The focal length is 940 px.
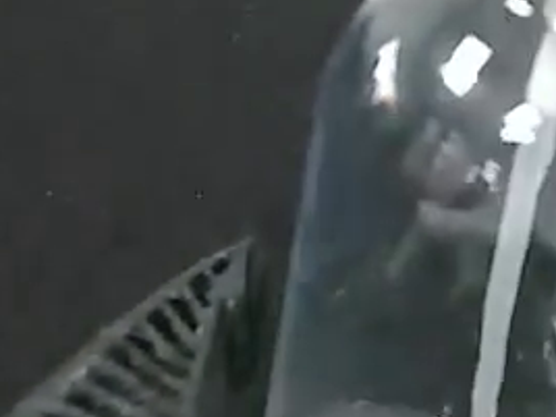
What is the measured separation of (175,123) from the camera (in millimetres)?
191

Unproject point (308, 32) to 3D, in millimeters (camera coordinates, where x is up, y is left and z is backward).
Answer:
(41, -7, -216)

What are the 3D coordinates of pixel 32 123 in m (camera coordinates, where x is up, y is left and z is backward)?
(0.017, 0.048, -0.188)

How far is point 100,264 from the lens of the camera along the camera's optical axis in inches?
6.66

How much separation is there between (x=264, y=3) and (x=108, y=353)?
13.0 cm

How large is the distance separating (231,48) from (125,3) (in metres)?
0.027

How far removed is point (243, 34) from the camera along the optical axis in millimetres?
211

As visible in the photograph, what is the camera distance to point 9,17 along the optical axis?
206 mm

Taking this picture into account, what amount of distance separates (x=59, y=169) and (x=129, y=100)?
2.2 cm

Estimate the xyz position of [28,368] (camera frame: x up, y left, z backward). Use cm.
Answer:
(-2.5, 3.9, -15.5)

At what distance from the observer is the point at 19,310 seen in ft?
0.531

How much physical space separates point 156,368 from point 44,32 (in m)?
0.119

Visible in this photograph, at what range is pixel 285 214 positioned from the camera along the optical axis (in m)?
0.182

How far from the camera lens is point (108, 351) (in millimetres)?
107

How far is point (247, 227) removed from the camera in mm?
178

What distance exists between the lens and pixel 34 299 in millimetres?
163
